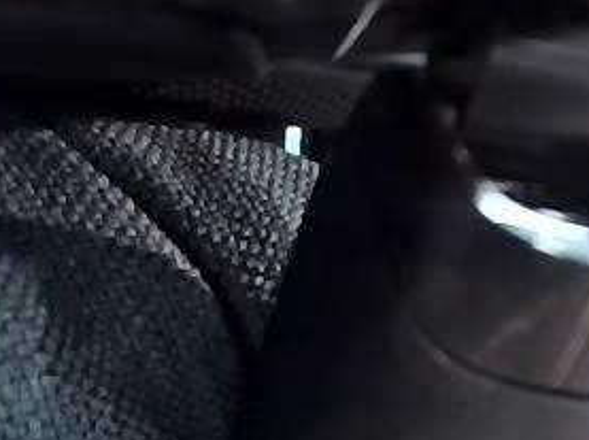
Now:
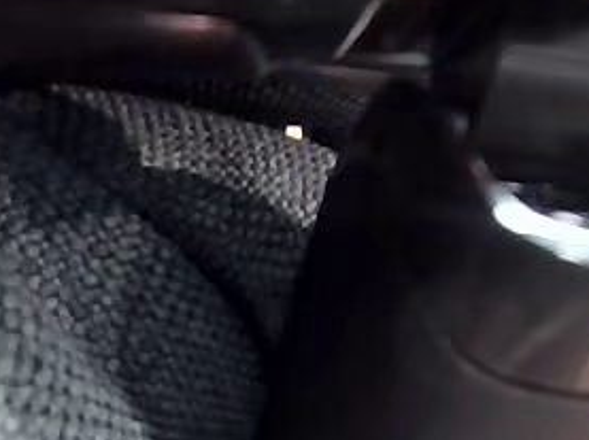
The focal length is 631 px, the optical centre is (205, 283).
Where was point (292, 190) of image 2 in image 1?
moved
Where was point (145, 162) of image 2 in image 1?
moved
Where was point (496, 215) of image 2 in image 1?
moved
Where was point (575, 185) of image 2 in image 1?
on the gripper
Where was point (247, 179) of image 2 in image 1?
moved
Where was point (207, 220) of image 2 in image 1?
moved
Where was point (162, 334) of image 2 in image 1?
moved
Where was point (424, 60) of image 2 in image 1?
on the gripper
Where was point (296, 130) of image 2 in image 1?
moved
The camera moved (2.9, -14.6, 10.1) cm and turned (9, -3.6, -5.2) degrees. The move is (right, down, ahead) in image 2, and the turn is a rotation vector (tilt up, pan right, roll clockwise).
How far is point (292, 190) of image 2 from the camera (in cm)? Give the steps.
Match in image 1: it moved, so can't triangulate
Depth by eye ≈ 7.0 cm
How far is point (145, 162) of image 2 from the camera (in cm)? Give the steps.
Match in image 1: it moved, so can't triangulate
Depth by eye ≈ 6.6 cm
